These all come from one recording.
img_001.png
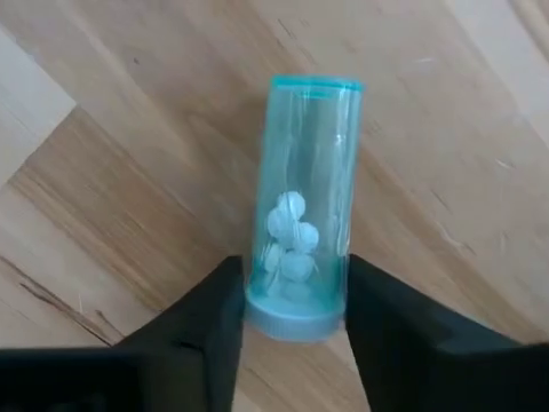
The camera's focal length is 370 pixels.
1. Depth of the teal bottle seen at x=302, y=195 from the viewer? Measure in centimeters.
Relative to the camera, the teal bottle seen at x=302, y=195 sits at a depth of 9.3 centimeters.
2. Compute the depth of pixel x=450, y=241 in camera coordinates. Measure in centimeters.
From where the picture was taken, pixel x=450, y=241 is about 11.6 centimeters away.
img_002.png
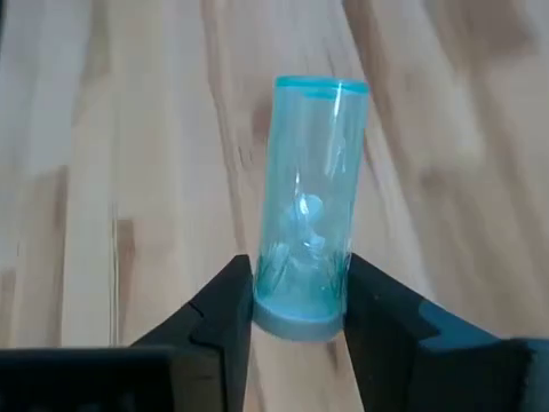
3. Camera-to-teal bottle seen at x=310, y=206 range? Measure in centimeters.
The picture puts the teal bottle seen at x=310, y=206 at a depth of 9.0 centimeters.
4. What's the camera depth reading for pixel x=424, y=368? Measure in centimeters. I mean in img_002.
The depth of pixel x=424, y=368 is 5.7 centimeters.
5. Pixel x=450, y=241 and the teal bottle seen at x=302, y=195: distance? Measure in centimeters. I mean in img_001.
Straight-line distance, pixel x=450, y=241 to the teal bottle seen at x=302, y=195: 5.4 centimeters.
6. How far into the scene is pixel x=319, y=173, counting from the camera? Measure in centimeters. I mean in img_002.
The range from the camera to pixel x=319, y=173 is 8.9 centimeters.
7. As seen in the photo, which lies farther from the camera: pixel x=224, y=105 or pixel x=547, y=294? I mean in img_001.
For pixel x=224, y=105 versus pixel x=547, y=294, the deeper object is pixel x=547, y=294.
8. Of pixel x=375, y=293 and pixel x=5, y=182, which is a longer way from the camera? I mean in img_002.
Of pixel x=375, y=293 and pixel x=5, y=182, the one farther from the camera is pixel x=5, y=182.
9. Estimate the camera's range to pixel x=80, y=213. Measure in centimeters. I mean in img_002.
The picture puts pixel x=80, y=213 at a depth of 25.5 centimeters.
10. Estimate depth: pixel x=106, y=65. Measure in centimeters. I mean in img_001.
Along the camera's viewing axis, pixel x=106, y=65 is 9.7 centimeters out.
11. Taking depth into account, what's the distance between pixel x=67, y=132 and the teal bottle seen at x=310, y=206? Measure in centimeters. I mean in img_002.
Pixel x=67, y=132 and the teal bottle seen at x=310, y=206 are 26.5 centimeters apart.
